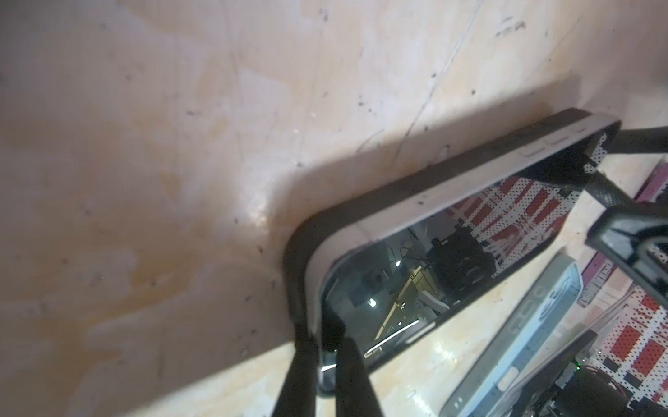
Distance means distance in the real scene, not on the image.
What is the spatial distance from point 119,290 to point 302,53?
0.204 feet

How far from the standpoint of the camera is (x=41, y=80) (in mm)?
44

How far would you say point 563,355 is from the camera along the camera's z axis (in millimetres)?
408

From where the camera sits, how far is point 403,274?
0.111 meters

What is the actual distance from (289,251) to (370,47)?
0.054 m

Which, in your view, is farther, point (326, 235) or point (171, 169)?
point (326, 235)

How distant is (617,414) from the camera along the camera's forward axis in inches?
14.24

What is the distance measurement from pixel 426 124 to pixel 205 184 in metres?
0.066

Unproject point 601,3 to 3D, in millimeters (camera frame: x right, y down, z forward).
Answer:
(107, -77, 119)

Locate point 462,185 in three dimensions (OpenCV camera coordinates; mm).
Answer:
(39, -7, 93)

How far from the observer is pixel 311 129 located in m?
0.073

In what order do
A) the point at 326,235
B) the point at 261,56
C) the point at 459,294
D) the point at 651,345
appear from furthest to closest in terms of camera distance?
the point at 651,345
the point at 459,294
the point at 326,235
the point at 261,56

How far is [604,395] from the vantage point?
376 mm

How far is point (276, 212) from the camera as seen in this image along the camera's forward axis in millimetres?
79

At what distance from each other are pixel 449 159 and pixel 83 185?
0.102 m

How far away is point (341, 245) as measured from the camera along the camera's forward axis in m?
0.078

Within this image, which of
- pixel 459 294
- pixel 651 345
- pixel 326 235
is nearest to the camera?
pixel 326 235

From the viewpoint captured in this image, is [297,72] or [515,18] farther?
[515,18]

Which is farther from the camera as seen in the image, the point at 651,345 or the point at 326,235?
the point at 651,345

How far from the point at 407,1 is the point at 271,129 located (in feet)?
0.144

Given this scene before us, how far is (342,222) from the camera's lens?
83 millimetres

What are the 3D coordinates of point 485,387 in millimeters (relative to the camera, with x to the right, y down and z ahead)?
(116, 127, 248)
